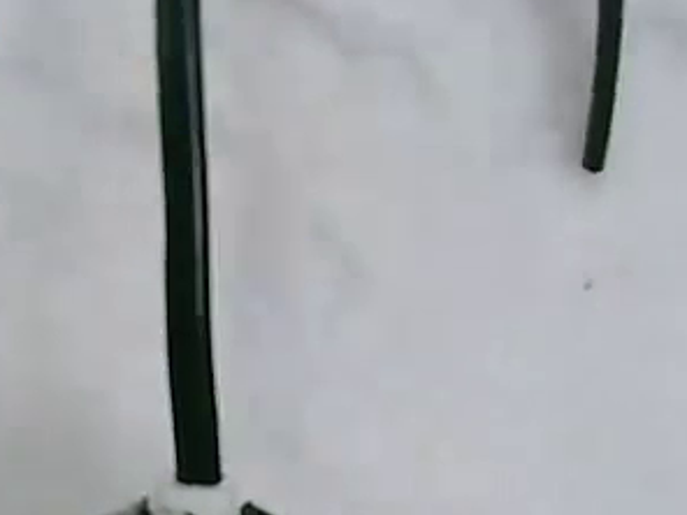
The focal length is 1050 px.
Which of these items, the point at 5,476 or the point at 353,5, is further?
the point at 5,476

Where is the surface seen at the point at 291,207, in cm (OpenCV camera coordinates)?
(-0.8, -0.8, 16.4)

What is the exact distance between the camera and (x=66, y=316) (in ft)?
0.572

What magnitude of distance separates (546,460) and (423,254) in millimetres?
39

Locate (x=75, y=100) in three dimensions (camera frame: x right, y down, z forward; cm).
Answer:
(-4.2, -2.5, 16.3)

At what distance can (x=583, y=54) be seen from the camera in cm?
15.2

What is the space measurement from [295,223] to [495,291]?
3.2 centimetres

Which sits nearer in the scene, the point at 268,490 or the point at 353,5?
the point at 353,5

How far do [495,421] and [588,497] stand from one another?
0.019 metres

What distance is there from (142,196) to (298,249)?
0.086ft

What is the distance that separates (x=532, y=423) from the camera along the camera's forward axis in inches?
6.63

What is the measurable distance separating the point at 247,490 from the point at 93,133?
0.217 feet

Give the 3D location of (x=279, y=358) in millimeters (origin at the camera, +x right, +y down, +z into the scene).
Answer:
(-10, 17, 172)

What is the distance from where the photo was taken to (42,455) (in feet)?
0.602

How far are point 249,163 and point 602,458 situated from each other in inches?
2.84

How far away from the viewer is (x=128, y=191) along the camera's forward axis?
0.167m

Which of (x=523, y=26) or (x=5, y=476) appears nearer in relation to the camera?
(x=523, y=26)

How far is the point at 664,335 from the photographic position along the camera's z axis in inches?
6.37

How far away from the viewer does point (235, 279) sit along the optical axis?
168 mm

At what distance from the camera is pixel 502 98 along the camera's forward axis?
0.155 metres

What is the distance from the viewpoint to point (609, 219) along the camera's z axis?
158 millimetres
